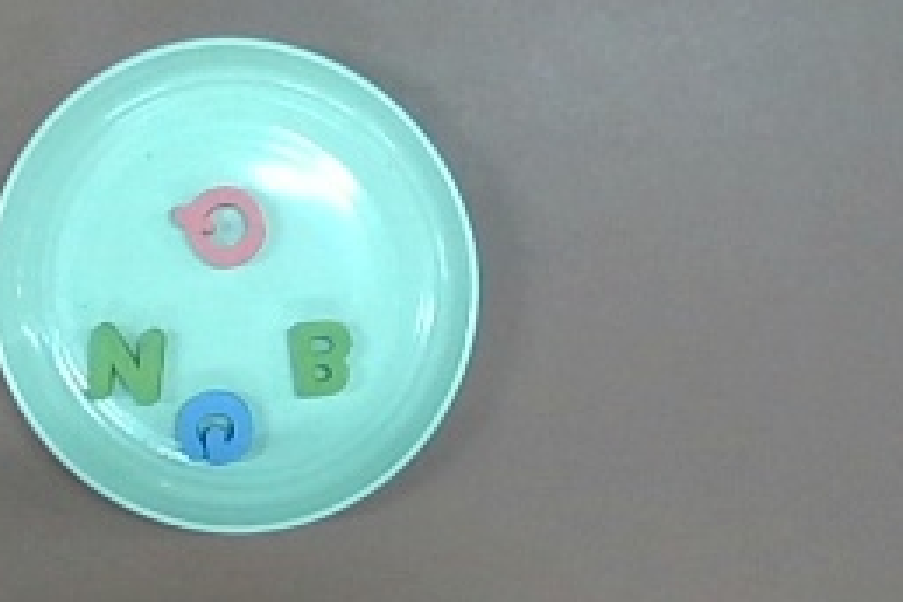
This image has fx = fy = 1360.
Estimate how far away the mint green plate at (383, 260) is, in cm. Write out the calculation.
Physical span ≈ 19.9 cm
Edge pixels: (232, 40), (232, 533)
Apparent span = 533 - 40 = 493 px
Distance = focal length * physical span / apparent span = 1360 * 19.9 / 493 = 54.9 cm
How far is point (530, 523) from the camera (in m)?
0.592
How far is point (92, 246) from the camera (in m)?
0.562
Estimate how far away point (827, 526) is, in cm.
59.5
